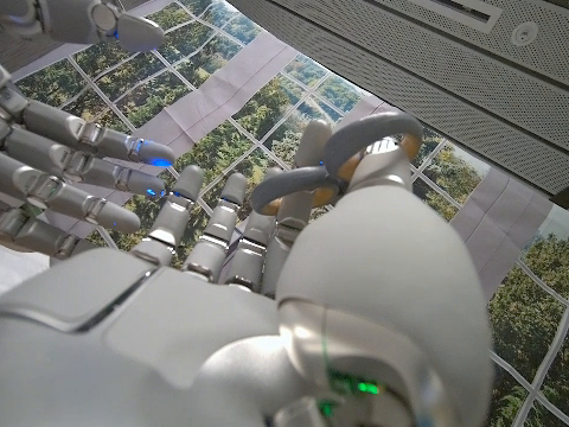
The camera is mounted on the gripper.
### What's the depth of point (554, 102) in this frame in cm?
About 107.5 centimeters

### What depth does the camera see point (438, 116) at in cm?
About 140.3 centimeters

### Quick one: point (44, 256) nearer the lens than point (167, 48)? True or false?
True

